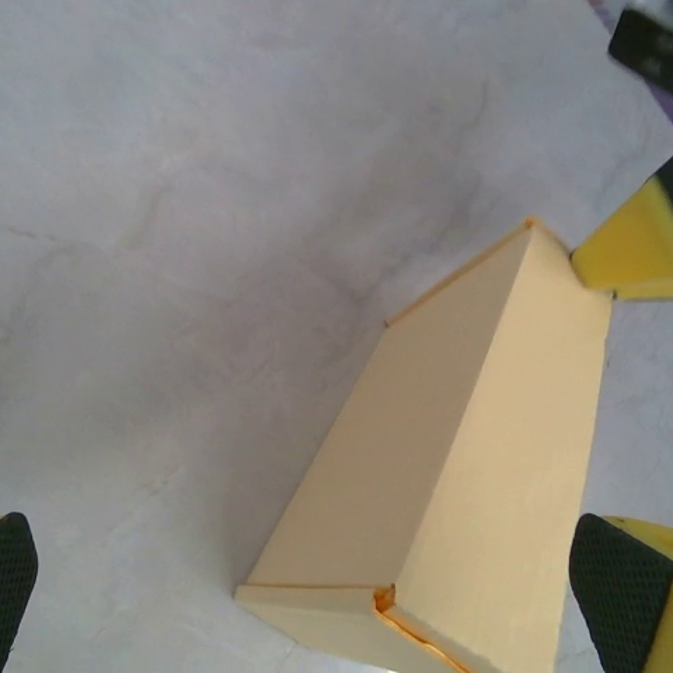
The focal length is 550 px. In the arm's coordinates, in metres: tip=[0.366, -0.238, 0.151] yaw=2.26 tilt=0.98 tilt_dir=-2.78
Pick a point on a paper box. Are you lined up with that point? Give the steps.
Paper box: at (419, 546)
Going straight down, the gripper lands at: (146, 576)
Offset right in the picture ≈ 0.043 m
Offset up in the picture ≈ 0.003 m
Picture right, in the arm's axes = (cos(yaw), sin(yaw)) = (cos(2.26), sin(2.26)) = (-0.636, 0.772)
Picture up, in the arm's axes = (-sin(yaw), cos(yaw)) = (-0.772, -0.636)
Move = offset right × picture right + offset up × picture up = 0.043 × (-0.636, 0.772) + 0.003 × (-0.772, -0.636) = (-0.030, 0.031) m
New position = tip + move = (0.366, -0.238) + (-0.030, 0.031) = (0.336, -0.207) m
Length of the move = √((-0.030)² + 0.031²) = 0.043 m
Lined up (within 0.02 m)? 0.043 ≥ 0.02, so no
